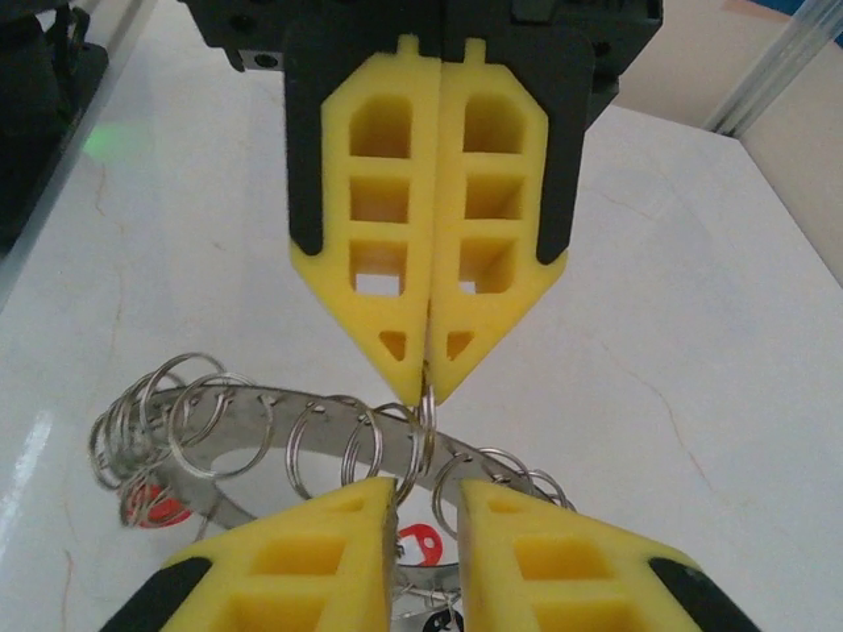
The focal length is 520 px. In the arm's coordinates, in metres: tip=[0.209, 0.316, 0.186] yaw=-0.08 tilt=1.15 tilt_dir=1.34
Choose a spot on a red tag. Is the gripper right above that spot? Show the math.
Red tag: pixel (428, 540)
Spot straight below the gripper: (297, 620)
Offset right in the picture ≈ 0.060 m
Offset up in the picture ≈ 0.038 m
Picture right, in the arm's axes = (cos(yaw), sin(yaw)) = (cos(-0.08), sin(-0.08)) = (0.997, -0.080)
Picture up, in the arm's axes = (-sin(yaw), cos(yaw)) = (0.080, 0.997)
Move = offset right · picture right + offset up · picture up = 0.060 · (0.997, -0.080) + 0.038 · (0.080, 0.997) = (0.063, 0.033) m
Target = tip + move = (0.209, 0.316) + (0.063, 0.033) = (0.272, 0.349) m
Length of the move = √(0.063² + 0.033²) = 0.071 m
Lined up (within 0.02 m)? 0.071 ≥ 0.02, so no
